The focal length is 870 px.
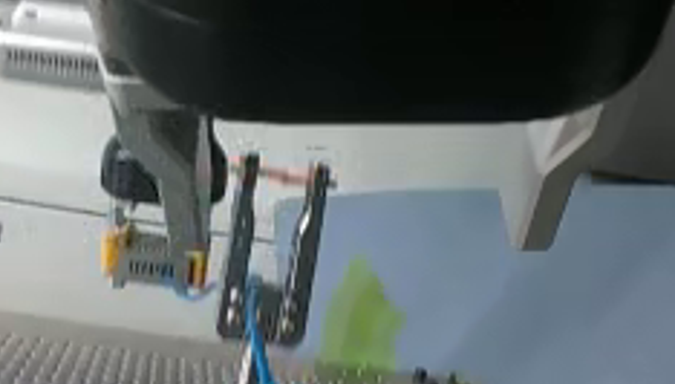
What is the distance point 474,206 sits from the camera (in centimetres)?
118.4

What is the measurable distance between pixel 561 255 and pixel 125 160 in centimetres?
74.0

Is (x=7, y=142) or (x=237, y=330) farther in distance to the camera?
(x=7, y=142)

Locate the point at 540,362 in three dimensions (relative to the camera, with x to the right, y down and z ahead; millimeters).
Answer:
(214, 180, 938)

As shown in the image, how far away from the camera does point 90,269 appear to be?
110.0 cm

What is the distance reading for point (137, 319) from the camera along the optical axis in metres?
1.10

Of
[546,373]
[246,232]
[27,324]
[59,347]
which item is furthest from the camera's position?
[546,373]

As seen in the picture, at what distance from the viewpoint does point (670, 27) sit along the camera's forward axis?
129.2 cm

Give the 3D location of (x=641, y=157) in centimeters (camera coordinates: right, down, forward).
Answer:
(43.8, -5.0, 129.6)

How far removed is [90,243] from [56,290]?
0.235 ft

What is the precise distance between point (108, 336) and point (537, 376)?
0.47 metres

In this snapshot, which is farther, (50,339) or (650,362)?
(650,362)

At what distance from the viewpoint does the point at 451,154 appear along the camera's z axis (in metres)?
1.38

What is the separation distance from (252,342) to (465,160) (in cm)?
111.3

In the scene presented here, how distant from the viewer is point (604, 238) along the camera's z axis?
44.90 inches

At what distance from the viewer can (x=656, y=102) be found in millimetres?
1292

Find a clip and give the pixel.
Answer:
[275,255]

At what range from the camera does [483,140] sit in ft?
4.53
